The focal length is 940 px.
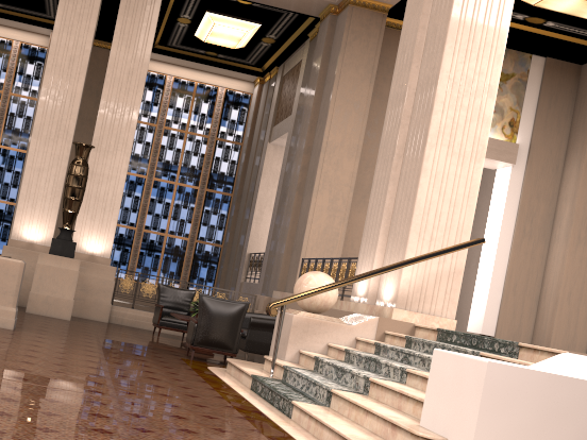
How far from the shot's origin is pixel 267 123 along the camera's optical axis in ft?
73.0

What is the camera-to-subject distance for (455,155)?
10.7 metres

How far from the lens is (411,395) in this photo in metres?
6.79

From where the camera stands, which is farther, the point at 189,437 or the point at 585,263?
the point at 585,263

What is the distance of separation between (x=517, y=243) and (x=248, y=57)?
829cm

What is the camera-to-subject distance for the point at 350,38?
54.1 ft

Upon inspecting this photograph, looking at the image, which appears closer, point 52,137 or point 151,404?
point 151,404

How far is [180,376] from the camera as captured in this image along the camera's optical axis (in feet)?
30.0

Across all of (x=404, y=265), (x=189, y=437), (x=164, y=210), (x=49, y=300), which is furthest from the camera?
(x=164, y=210)

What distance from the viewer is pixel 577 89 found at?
18159mm

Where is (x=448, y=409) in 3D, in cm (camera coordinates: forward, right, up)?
(581, 94, -116)

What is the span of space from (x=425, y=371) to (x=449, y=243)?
2942mm

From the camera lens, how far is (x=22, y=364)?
24.8ft

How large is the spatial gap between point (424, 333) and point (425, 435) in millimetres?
4454

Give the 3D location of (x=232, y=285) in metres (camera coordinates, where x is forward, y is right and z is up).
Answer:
(22.27, -1.47, -1.56)

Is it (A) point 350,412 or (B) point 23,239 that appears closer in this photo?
(A) point 350,412

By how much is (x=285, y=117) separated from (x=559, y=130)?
573 centimetres

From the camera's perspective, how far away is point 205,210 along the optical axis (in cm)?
2389

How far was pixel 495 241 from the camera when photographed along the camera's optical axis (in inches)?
703

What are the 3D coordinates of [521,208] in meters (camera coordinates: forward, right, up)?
(17.82, 4.19, 0.19)

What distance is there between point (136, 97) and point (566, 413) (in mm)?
12042

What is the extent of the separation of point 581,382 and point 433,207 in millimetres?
5135

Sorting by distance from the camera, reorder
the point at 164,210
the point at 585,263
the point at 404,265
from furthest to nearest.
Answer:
the point at 164,210 > the point at 585,263 > the point at 404,265
